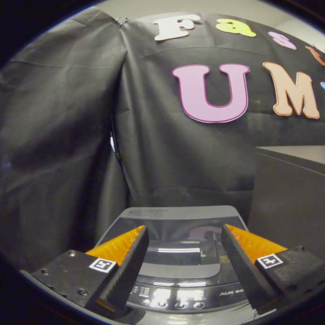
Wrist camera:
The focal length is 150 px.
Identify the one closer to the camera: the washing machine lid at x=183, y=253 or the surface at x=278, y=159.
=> The surface at x=278, y=159.
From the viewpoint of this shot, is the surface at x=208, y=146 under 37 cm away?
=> No.
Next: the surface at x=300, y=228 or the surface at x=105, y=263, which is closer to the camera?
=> The surface at x=105, y=263.
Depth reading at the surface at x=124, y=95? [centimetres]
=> About 53.2 cm.
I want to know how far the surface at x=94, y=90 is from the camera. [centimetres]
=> About 41.0 cm.
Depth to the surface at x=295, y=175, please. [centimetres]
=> About 16.5 cm.
